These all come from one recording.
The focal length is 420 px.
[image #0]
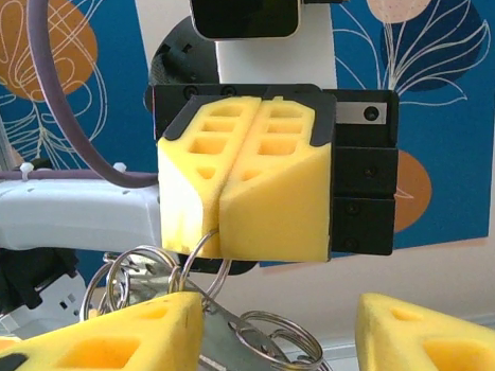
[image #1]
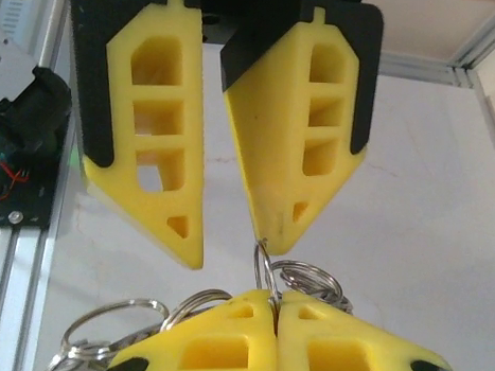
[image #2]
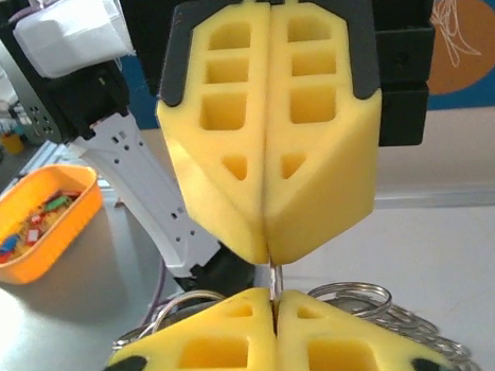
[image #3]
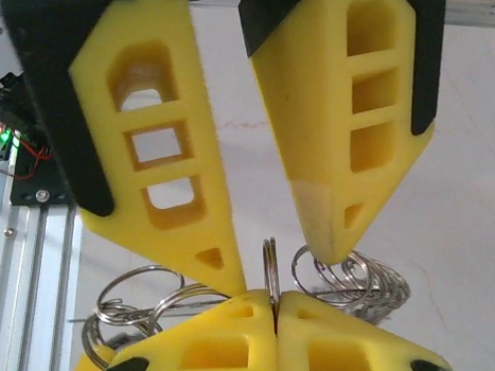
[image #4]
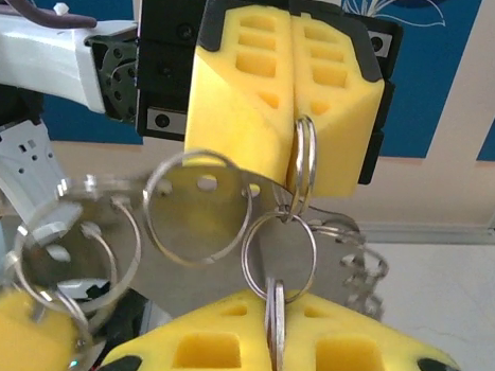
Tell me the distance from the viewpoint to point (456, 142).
77.5 centimetres
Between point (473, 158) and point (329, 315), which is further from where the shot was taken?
Point (473, 158)
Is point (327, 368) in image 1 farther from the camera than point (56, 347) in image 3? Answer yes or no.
No
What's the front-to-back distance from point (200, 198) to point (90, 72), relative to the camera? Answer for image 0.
52.4 centimetres
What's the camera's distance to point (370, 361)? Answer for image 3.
6.7 centimetres
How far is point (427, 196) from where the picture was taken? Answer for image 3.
55.3 centimetres
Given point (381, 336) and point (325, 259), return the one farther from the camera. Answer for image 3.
Point (325, 259)
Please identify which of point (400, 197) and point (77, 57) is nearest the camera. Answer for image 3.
Point (77, 57)
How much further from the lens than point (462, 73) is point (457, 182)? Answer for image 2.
14.8 centimetres
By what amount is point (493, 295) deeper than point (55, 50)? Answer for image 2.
20.3 centimetres
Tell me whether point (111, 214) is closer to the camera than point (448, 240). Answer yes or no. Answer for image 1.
Yes
